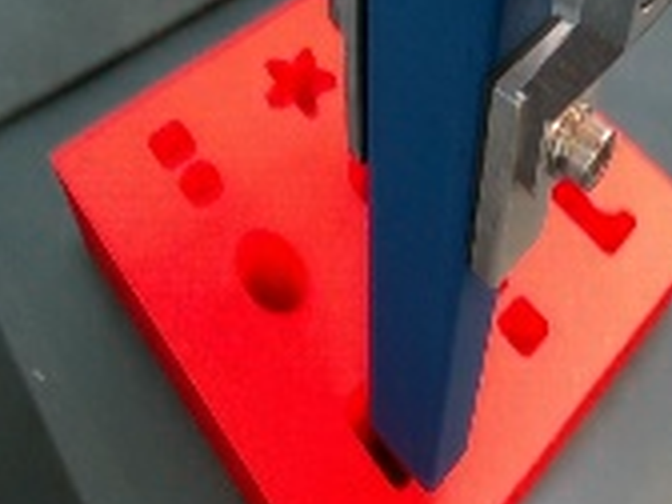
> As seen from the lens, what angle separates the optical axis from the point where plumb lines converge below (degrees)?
Approximately 39 deg.
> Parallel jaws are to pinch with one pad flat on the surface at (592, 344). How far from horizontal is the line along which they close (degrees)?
Approximately 89 deg.
